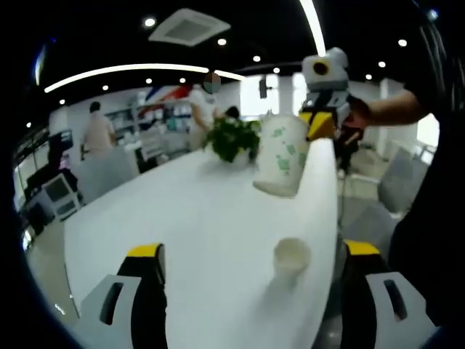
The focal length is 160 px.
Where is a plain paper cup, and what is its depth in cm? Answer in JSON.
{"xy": [291, 257], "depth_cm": 24.6}
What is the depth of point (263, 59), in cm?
380.1
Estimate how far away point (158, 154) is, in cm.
247.6
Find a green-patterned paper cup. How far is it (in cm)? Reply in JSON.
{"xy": [281, 155], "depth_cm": 15.4}
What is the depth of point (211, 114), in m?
1.561
